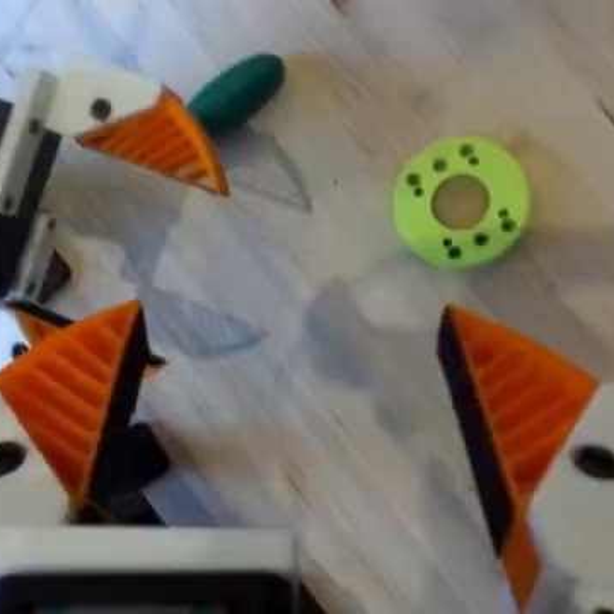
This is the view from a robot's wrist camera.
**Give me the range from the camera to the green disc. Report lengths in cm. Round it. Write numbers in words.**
Forty-one centimetres

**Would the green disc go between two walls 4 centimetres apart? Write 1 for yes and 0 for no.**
0

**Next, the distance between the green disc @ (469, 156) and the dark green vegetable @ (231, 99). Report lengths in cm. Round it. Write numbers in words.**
Seventeen centimetres

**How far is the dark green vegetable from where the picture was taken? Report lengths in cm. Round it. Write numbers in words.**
Forty-three centimetres

